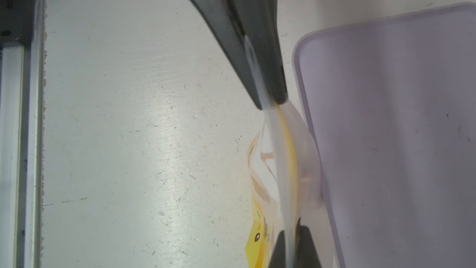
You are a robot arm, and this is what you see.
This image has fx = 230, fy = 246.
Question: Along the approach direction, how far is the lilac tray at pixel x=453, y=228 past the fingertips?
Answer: Approx. 11.9 cm.

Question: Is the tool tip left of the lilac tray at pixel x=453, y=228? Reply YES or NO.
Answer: YES

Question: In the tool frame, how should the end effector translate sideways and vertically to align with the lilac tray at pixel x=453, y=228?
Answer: Right 20.7 cm, then down 14.6 cm.

